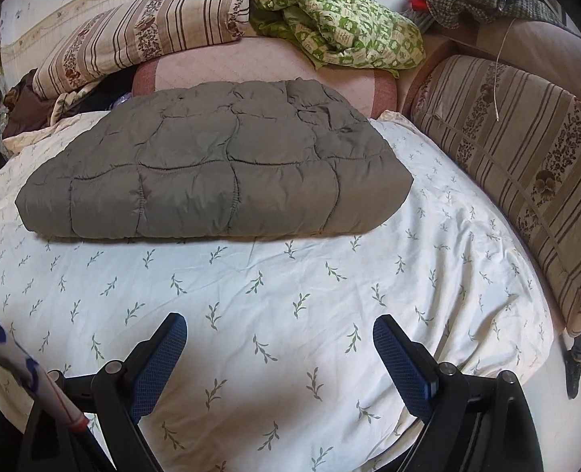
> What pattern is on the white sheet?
Small green leafy sprigs
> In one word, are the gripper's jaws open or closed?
Open
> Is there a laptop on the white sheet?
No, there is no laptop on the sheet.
> From the spot at (x=375, y=143), how far is the point at pixel (x=284, y=311)? No need to be exact. Spell it out.
Twenty-one centimetres.
> depth from camera for the spot at (x=293, y=45)
No need to be exact. Spell it out.
Fifty-five centimetres.
> How far into the scene is the spot at (x=95, y=350), counting from the camera? No need to be exact. Spell it out.
Fifteen centimetres.
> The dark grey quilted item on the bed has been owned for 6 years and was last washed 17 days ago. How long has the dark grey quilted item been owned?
6 years
> Depth to the point at pixel (x=284, y=311), please. No need to be exact. Spell it out.
Twenty-one centimetres.
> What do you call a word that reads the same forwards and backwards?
A palindrome
